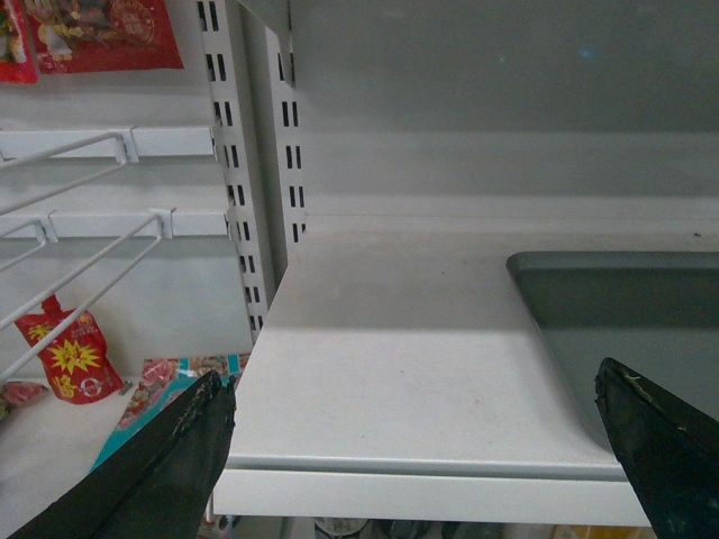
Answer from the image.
Q: How far must you still advance to be level with the white metal shelf board at pixel <382, 372>, in inches?
A: 7.1
